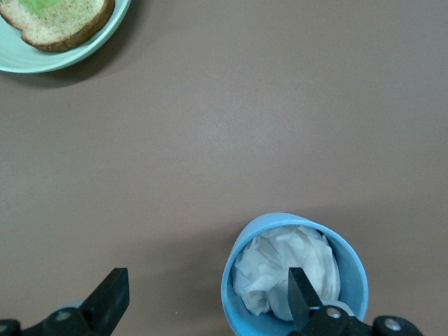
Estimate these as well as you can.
[INFO] lateral and vertical fingertip move to the plate at (19, 57): left by 186 millimeters / up by 161 millimeters
[INFO] end effector to the plate at (19, 57) axial: 105 millimeters
[INFO] wrist frame vert delta from the tool axis to the cup at (245, 323): down by 31 millimeters
[INFO] the cup at (245, 323) z distance from camera: 165 millimeters
[INFO] the cup at (245, 323) side-to-side offset relative to the gripper: right by 22 millimeters
